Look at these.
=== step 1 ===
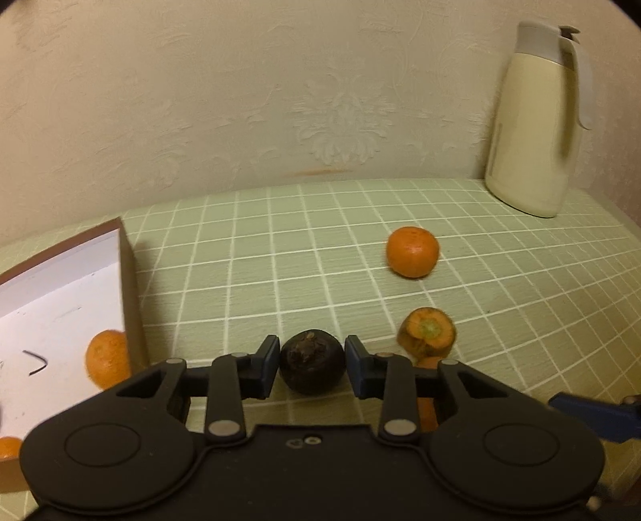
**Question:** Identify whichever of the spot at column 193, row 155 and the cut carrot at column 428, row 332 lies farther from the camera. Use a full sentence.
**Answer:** Of the spot at column 193, row 155 and the cut carrot at column 428, row 332, the more remote from the camera is the spot at column 193, row 155.

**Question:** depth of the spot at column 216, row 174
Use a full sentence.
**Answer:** The scene depth at the spot at column 216, row 174 is 37 cm.

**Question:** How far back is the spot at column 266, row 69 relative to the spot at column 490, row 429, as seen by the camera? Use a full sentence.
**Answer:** The depth of the spot at column 266, row 69 minus the depth of the spot at column 490, row 429 comes out to 24 cm.

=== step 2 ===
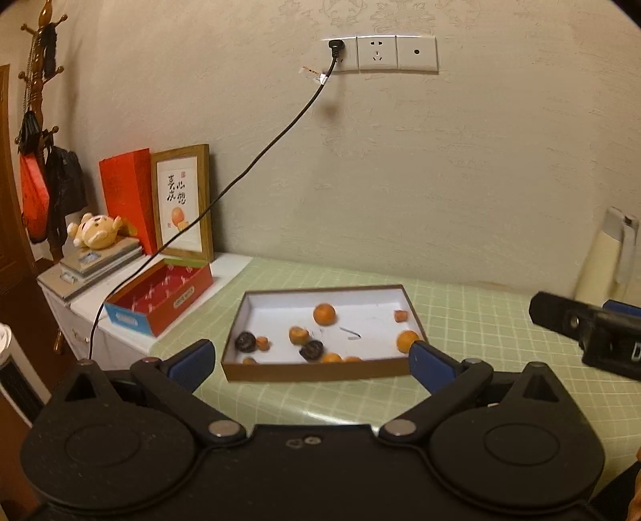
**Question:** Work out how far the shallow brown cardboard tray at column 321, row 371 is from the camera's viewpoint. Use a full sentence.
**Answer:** The picture puts the shallow brown cardboard tray at column 321, row 371 at a depth of 44 cm.

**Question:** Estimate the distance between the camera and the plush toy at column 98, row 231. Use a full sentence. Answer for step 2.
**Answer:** From where the picture was taken, the plush toy at column 98, row 231 is about 80 cm away.

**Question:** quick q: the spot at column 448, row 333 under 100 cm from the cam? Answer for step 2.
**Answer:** yep

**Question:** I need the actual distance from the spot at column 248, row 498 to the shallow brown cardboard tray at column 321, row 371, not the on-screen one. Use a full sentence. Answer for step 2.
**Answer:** The distance from the spot at column 248, row 498 to the shallow brown cardboard tray at column 321, row 371 is 41 cm.

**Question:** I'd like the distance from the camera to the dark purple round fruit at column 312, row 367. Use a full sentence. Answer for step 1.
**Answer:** In camera coordinates, the dark purple round fruit at column 312, row 367 has a depth of 14 cm.

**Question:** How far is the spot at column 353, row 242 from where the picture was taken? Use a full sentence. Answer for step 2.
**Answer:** Relative to the camera, the spot at column 353, row 242 sits at a depth of 75 cm.

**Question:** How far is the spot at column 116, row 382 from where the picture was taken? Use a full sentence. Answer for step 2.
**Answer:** The camera sees the spot at column 116, row 382 at a depth of 8 cm.

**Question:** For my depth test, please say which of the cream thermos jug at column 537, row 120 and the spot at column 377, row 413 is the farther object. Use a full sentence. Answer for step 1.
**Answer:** Of the cream thermos jug at column 537, row 120 and the spot at column 377, row 413, the more remote from the camera is the cream thermos jug at column 537, row 120.

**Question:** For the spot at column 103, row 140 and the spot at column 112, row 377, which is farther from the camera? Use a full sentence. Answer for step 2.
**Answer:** Given the spot at column 103, row 140 and the spot at column 112, row 377, the farther one from the lens is the spot at column 103, row 140.

